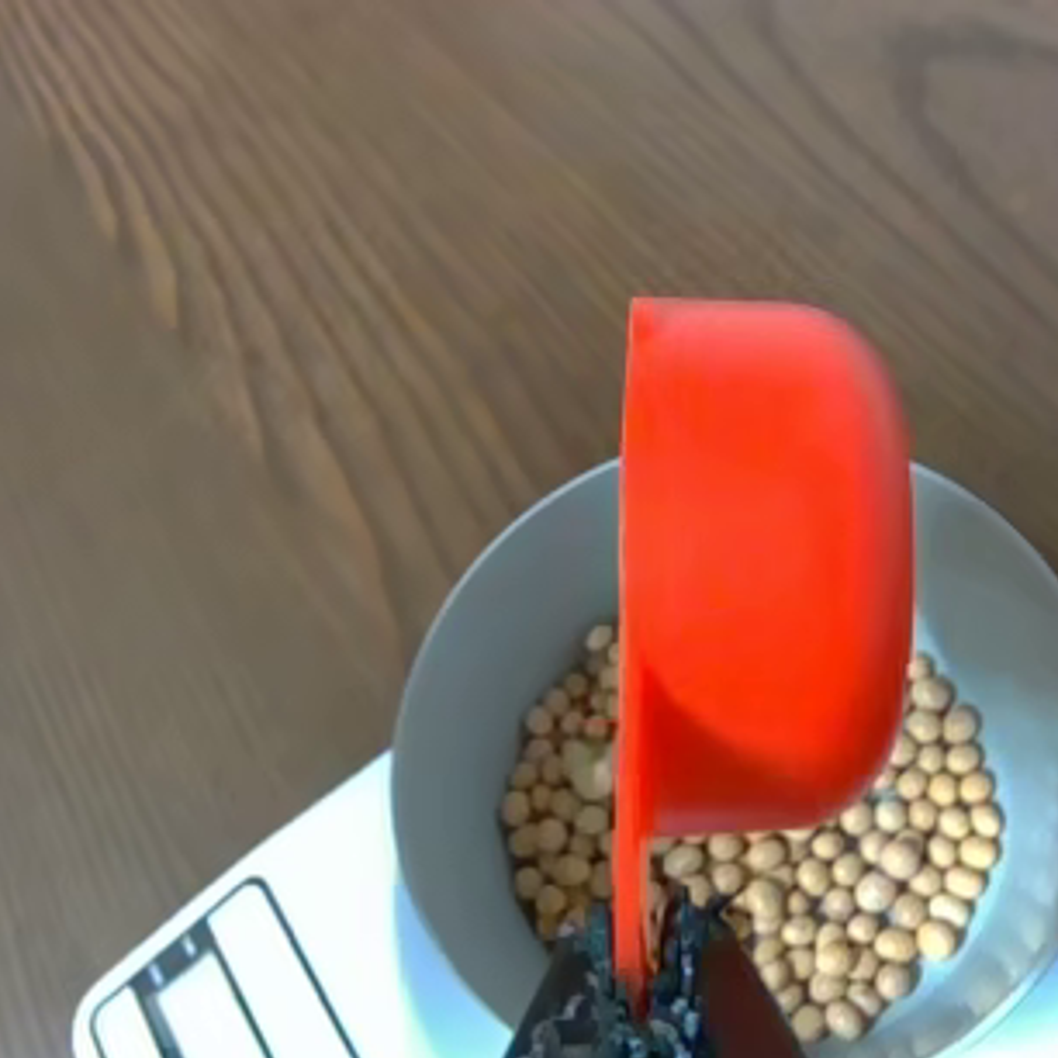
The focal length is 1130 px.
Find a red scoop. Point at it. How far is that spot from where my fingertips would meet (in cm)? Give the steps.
Where the fingertips would meet: at (612, 1028), depth ≈ 9.5 cm
Red scoop: at (769, 551), depth ≈ 9.8 cm
Ahead = object depth - fingertip depth = 9.8 - 9.5 = 0.3 cm
Right of the fingertips ≈ 1.4 cm
Down from the fingertips ≈ -4.0 cm
Total distance = √(ahead² + right² + down²) = √(0.3² + 1.4² + (-4.0)²) = 4.2 cm
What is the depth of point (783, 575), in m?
0.10
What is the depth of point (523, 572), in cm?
22.0
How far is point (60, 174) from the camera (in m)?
0.44
